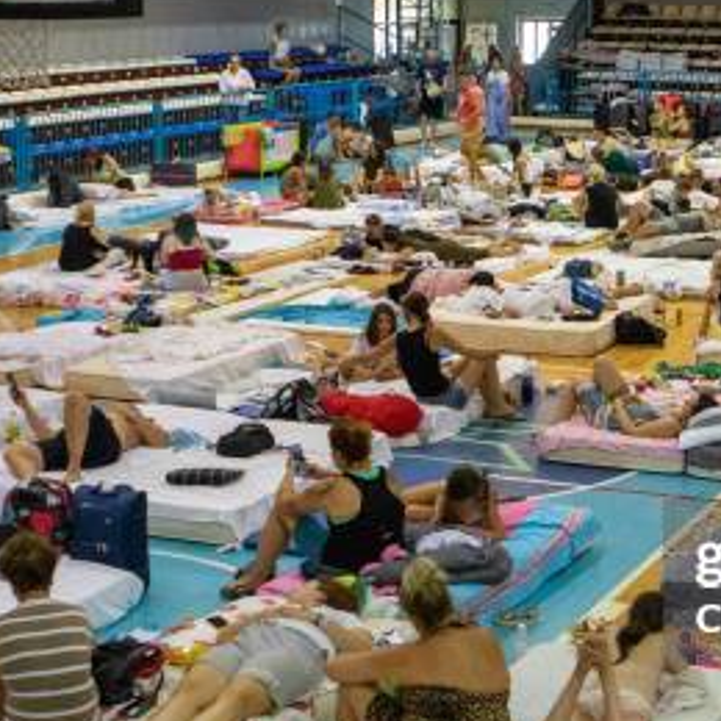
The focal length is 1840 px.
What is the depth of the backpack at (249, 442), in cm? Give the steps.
Edges: (215, 450), (274, 435)
Physical size ≈ 38.5 cm
Size in pixels = √((274 - 215)² + (450 - 435)²) = 61 px
Depth = focal length · physical size / size in pixels = 1840 · 38.5 / 61 = 1161.3 cm
